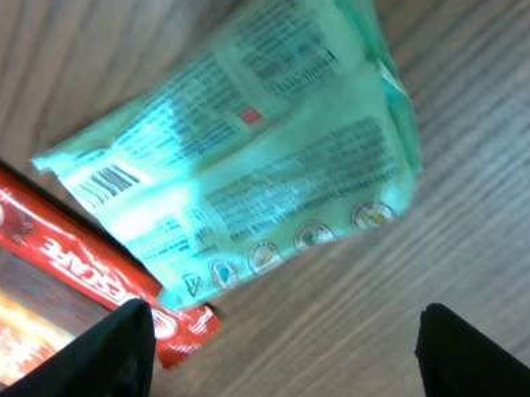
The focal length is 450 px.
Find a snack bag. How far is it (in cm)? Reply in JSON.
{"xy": [254, 163], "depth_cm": 13.2}
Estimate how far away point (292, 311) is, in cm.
19.6
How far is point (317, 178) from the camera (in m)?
0.13
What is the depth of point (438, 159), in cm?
15.7
